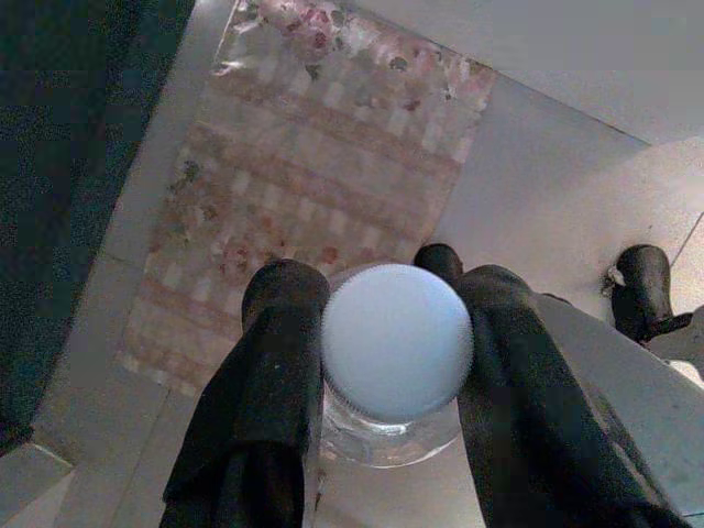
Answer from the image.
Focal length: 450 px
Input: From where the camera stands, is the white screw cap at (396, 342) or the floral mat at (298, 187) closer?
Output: the white screw cap
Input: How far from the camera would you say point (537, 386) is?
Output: 6 cm
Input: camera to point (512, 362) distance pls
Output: 7 cm
